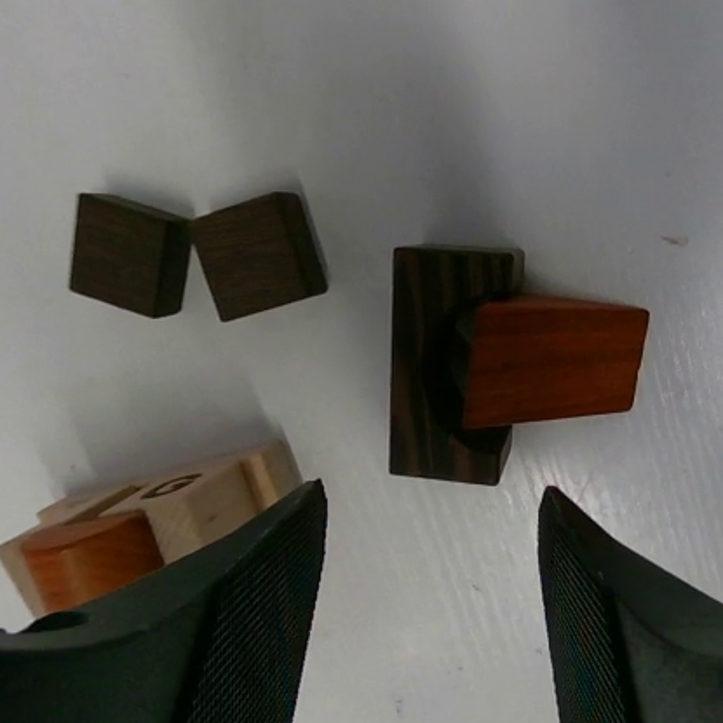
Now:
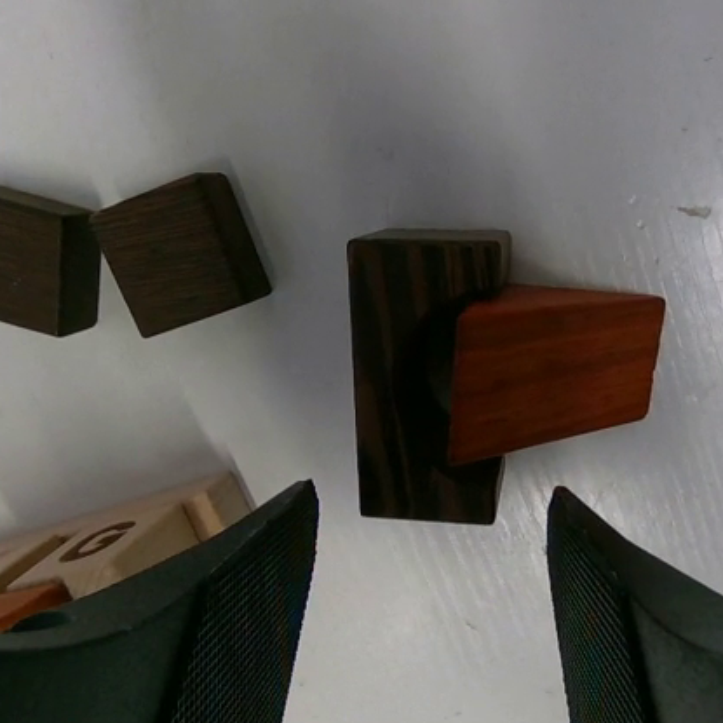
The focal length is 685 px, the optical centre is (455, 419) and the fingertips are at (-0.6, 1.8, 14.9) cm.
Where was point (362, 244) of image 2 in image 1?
[405, 251]
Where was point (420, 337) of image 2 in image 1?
[446, 327]
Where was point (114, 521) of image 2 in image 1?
[182, 474]
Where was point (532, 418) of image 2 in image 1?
[533, 398]
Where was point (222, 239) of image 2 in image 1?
[292, 245]
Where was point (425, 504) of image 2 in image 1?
[442, 464]
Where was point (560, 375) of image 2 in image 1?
[558, 365]
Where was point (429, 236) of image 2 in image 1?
[458, 248]
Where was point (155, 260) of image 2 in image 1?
[237, 259]
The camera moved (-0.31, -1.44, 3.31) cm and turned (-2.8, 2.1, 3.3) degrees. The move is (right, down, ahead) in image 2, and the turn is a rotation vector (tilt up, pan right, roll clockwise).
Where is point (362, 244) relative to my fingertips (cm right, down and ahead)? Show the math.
Match in image 1: (405, 251)
Lens distortion: small
Corrected for the turn = (405, 251) rotated by (2.8, -2.1, -3.3) degrees = (368, 218)
Disparity in y = 218 - 244 = -26 px
Pixels from centre = 218 - 419 = -201 px
Depth = (focal length * move down - pixels from centre * move ahead) / disparity = (685 * (-1.44) - (-201) * 3.31) / (-26) = (-986.4 - (-665.31)) / (-26) = -321.09 / (-26) = 12.3 cm
Right of the camera = (x - centre x) * depth / focal length = (362 - 455) * 12.3 / 685 = -1.7 cm
Down from the camera = (y - centre y) * depth / focal length = (244 - 419) * 12.3 / 685 = -3.1 cm
Offset = (right, down, depth) - fingertips = (-1.7, -3.1, 12.3) - (-0.6, 1.8, 14.9) = (-1.1, -4.9, -2.6) cm
Would the fingertips close on that exact spot? no
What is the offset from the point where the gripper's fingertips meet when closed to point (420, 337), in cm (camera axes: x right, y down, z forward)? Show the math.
Match in image 1: (446, 327)
Lens distortion: small
Corrected for the turn = (446, 327) rotated by (2.8, -2.1, -3.3) degrees = (414, 294)
Disparity in y = 294 - 337 = -43 px
Pixels from centre = 294 - 419 = -125 px
Depth = (focal length * move down - pixels from centre * move ahead) / disparity = (685 * (-1.44) - (-125) * 3.31) / (-43) = (-986.4 - (-413.75)) / (-43) = -572.65 / (-43) = 13.3 cm
Right of the camera = (x - centre x) * depth / focal length = (420 - 455) * 13.3 / 685 = -0.7 cm
Down from the camera = (y - centre y) * depth / focal length = (337 - 419) * 13.3 / 685 = -1.6 cm
Offset = (right, down, depth) - fingertips = (-0.7, -1.6, 13.3) - (-0.6, 1.8, 14.9) = (-0.1, -3.4, -1.6) cm
Would the fingertips close on that exact spot? no
